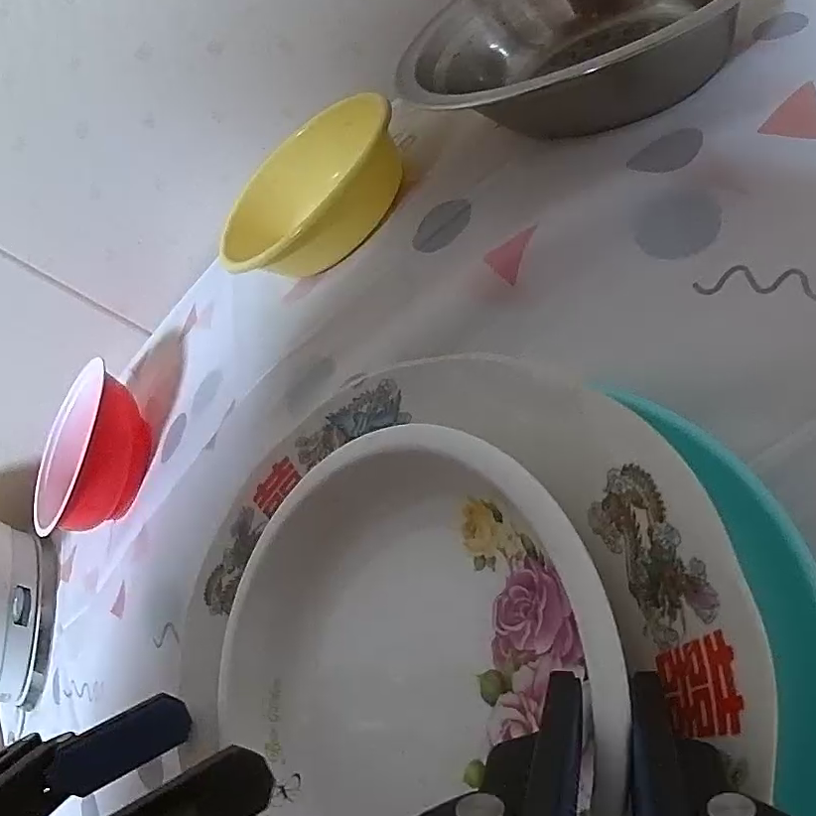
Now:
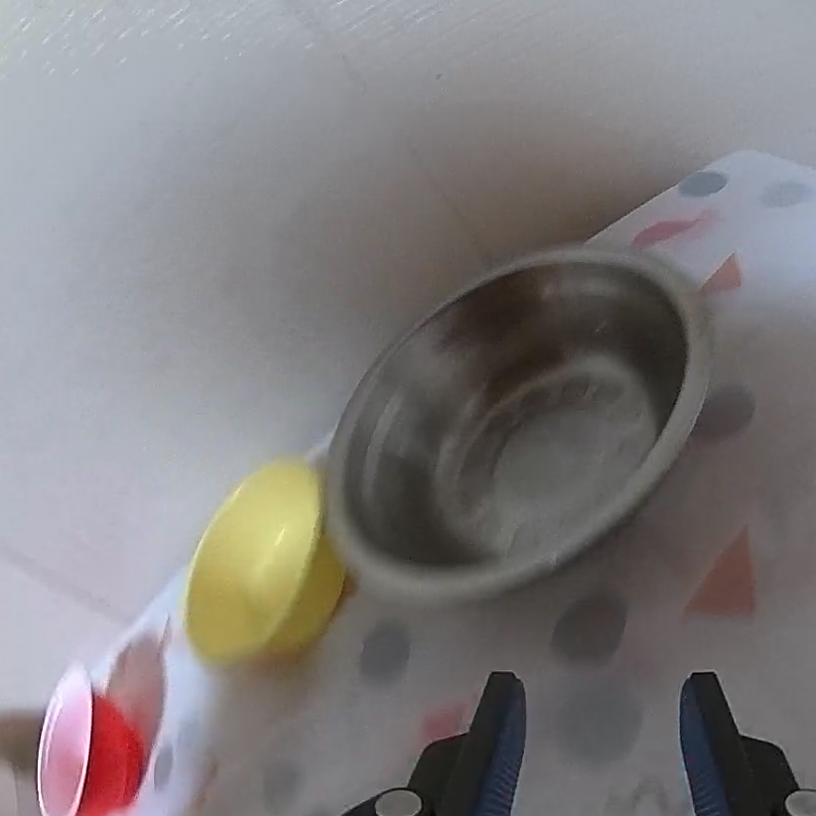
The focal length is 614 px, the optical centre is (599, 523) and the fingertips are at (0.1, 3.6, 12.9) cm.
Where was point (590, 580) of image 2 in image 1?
[664, 125]
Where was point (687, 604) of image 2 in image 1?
[760, 126]
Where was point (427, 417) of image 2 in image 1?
[508, 34]
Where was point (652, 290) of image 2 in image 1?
out of view
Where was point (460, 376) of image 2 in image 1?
[537, 13]
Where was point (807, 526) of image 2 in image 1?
out of view
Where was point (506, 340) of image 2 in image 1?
out of view
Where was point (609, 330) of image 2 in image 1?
out of view
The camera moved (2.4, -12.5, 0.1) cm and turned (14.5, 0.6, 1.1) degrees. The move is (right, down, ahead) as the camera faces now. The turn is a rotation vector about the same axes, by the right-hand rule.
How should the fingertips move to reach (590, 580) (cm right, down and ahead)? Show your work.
Match in image 1: (664, 125)
Lens distortion: too large to triangulate
Depth by eye ≈ 24.1 cm
Right of the camera = (x − centre x) × depth / focal length = (590 − 599) × 24.1 / 614 = -0.4 cm
Down from the camera = (y − centre y) × depth / focal length = (580 − 523) × 24.1 / 614 = 2.2 cm
From the fingertips = (right, down, depth) − fingertips = (-0.4, 2.2, 24.1) − (0.1, 3.6, 12.9) = (-0.5, -1.4, 11.2) cm
Between the fingers? no
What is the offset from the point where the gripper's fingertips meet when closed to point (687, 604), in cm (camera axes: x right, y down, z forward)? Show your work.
Match in image 1: (760, 126)
Lens distortion: too large to triangulate
Depth by eye ≈ 22.1 cm
Right of the camera = (x − centre x) × depth / focal length = (687 − 599) × 22.1 / 614 = 3.2 cm
Down from the camera = (y − centre y) × depth / focal length = (604 − 523) × 22.1 / 614 = 2.9 cm
From the fingertips = (right, down, depth) − fingertips = (3.2, 2.9, 22.1) − (0.1, 3.6, 12.9) = (3.1, -0.7, 9.2) cm
Between the fingers? no
